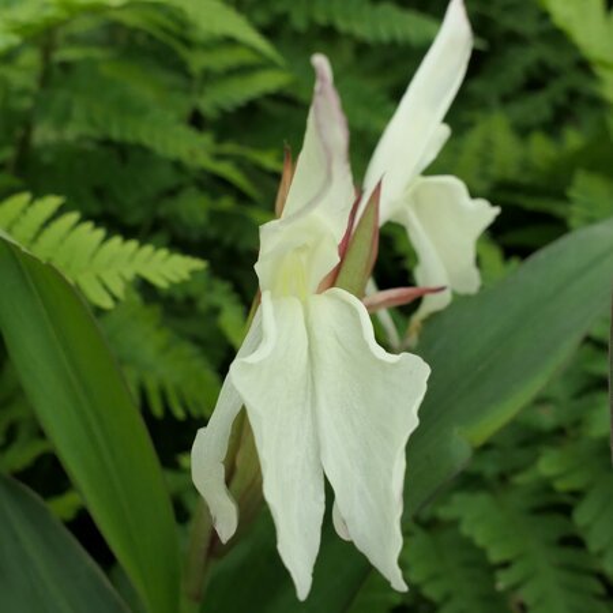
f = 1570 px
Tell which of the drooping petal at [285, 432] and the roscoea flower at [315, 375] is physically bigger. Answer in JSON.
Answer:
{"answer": "roscoea flower"}
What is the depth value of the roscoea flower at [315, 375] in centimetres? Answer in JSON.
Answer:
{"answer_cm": 25.2}
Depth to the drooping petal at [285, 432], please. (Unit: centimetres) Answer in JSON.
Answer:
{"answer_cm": 24.6}
